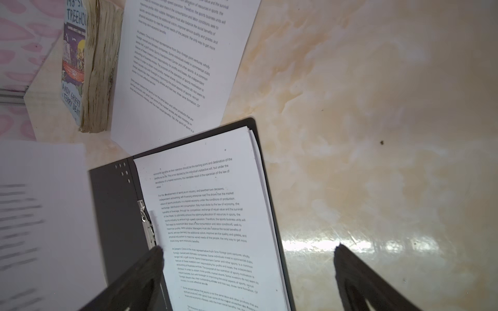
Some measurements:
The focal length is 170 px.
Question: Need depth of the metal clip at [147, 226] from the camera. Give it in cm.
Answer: It's 28.6 centimeters away.

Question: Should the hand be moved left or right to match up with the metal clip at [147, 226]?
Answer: It's left for the metal clip at [147, 226].

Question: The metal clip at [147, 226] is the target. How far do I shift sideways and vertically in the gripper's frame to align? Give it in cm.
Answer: The gripper should go 16.2 centimeters to the left and 13.8 centimeters down.

